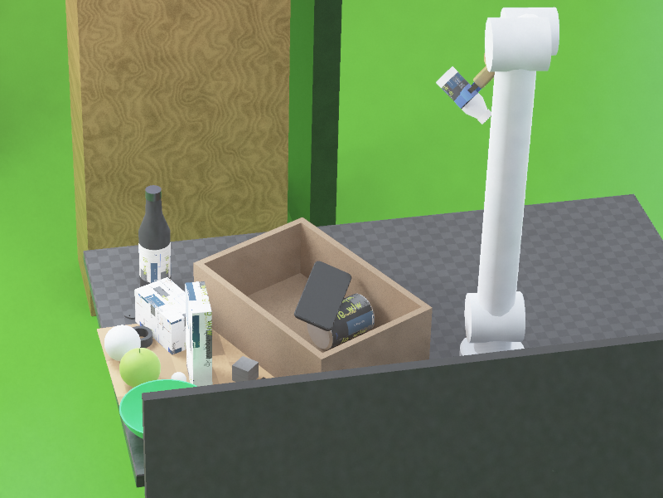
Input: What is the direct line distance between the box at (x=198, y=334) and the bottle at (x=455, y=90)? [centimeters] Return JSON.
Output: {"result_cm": 78}
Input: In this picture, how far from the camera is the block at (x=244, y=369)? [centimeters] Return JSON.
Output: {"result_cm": 405}
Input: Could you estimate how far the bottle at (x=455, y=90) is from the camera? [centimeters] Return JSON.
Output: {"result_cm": 437}
